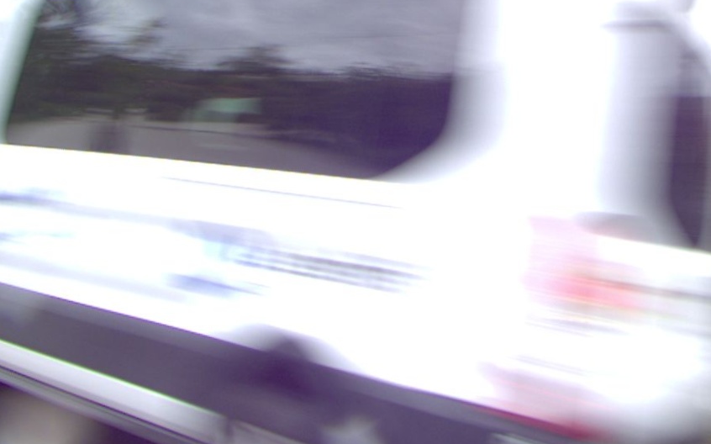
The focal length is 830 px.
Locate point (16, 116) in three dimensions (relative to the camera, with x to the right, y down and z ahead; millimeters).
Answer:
(-1625, -514, 4476)

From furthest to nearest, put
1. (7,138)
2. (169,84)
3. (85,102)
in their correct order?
(7,138)
(85,102)
(169,84)

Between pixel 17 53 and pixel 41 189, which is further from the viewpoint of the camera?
pixel 17 53

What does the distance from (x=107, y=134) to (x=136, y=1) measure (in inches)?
23.6

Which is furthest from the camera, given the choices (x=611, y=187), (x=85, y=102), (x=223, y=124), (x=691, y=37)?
(x=85, y=102)

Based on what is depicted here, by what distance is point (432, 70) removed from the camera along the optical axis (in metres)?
4.76

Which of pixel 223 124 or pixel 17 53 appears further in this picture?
pixel 17 53

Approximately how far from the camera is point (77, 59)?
161 inches

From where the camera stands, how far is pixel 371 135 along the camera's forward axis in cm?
292

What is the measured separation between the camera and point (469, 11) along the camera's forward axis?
107 inches

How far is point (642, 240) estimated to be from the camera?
8.41ft

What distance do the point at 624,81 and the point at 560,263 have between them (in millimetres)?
568

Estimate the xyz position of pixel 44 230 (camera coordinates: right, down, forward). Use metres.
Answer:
(-1.38, 0.03, 4.14)

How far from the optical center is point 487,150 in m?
2.54

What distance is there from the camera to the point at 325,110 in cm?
303

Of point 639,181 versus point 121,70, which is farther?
point 121,70

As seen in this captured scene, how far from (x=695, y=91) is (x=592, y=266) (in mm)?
977

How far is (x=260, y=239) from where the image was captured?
3169 millimetres

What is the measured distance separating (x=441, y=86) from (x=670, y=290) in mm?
2445

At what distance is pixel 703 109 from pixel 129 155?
2391 millimetres

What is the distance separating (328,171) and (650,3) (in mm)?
1225

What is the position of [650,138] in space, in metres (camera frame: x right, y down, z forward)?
(1.00, -0.27, 2.67)

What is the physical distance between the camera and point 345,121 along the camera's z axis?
116 inches
